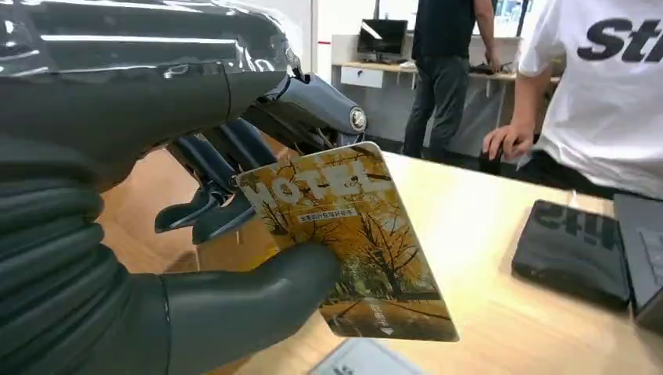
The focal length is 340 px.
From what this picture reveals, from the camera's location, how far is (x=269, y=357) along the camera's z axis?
20.4 centimetres

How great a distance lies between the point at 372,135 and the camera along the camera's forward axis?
2983 mm

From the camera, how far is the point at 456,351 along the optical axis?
0.220m
